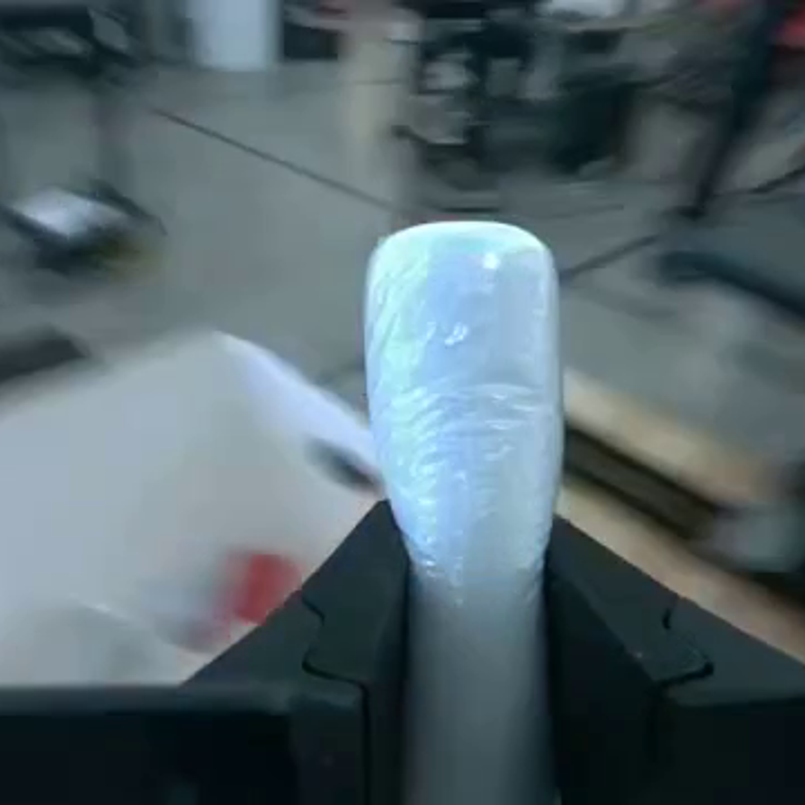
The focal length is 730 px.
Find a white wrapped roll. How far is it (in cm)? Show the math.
Pixel: (457, 383)
Edges: (395, 516), (553, 511)
Size in the image = sqrt((553 - 395)^2 + (516 - 511)^2) = 158 px
True size: about 2.0 cm
Depth = focal length * true size / size in the image = 730 * 2.0 / 158 = 9.2 cm
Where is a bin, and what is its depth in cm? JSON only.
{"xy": [12, 515], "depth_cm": 43.8}
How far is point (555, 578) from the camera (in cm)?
8.5
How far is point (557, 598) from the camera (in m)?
0.085
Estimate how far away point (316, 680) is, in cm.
5.8
